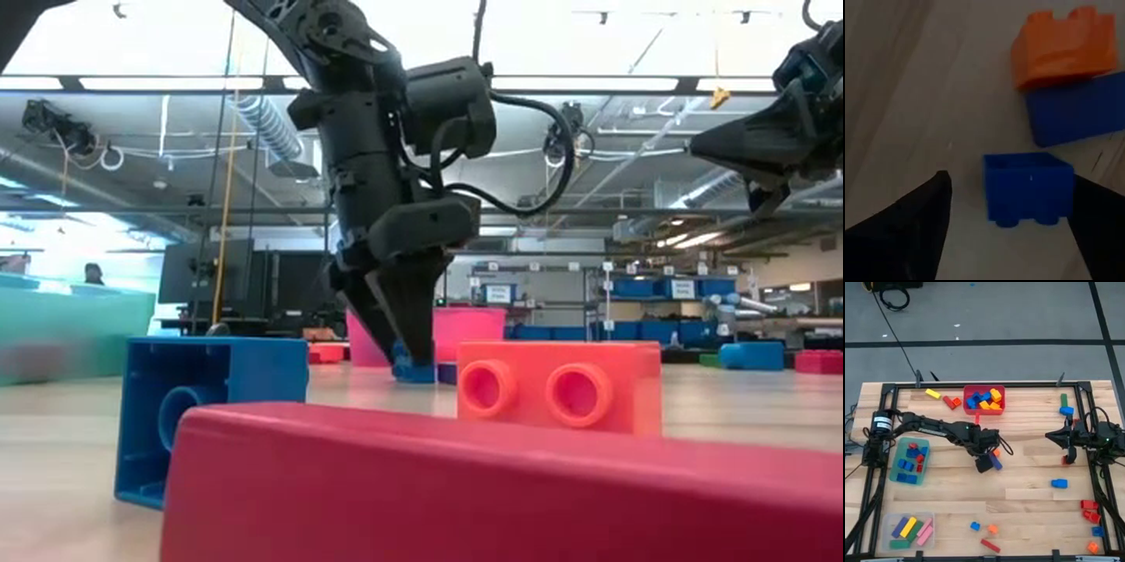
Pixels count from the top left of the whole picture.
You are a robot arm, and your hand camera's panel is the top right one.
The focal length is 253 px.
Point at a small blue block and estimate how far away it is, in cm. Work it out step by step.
Location: (1028, 191)
Opposite edges: (985, 191), (1074, 188)
Span in pixels = √((1074 - 985)² + (191 - 188)²) = 89 px
Actual span ≈ 3.1 cm
Distance from the camera = focal length · actual span / span in pixels = 253 · 3.1 / 89 = 8.8 cm
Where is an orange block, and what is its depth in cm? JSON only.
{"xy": [1064, 46], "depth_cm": 8.8}
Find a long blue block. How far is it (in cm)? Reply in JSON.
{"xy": [1118, 102], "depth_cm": 10.7}
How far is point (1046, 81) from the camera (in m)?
0.097
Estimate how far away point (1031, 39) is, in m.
0.088
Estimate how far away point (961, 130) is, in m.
0.120
